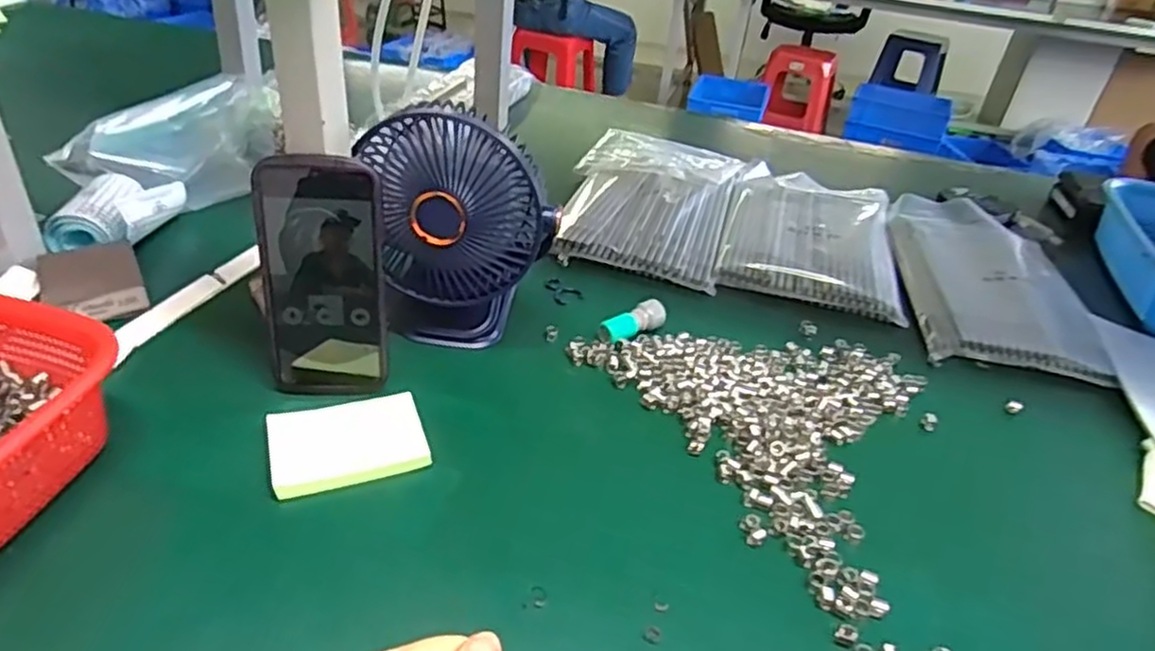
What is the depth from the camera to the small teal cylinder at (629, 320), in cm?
60.8
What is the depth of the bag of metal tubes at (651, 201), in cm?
83.2
